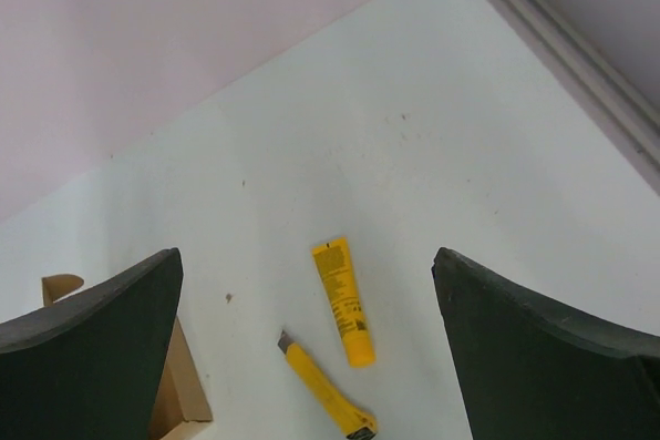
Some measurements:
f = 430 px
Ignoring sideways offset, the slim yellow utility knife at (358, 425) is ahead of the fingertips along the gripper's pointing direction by 17 millimetres.
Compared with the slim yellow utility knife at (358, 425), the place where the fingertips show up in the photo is higher.
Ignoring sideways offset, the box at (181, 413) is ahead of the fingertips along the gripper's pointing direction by 41 millimetres.
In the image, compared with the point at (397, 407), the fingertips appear higher.
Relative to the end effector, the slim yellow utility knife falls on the right.
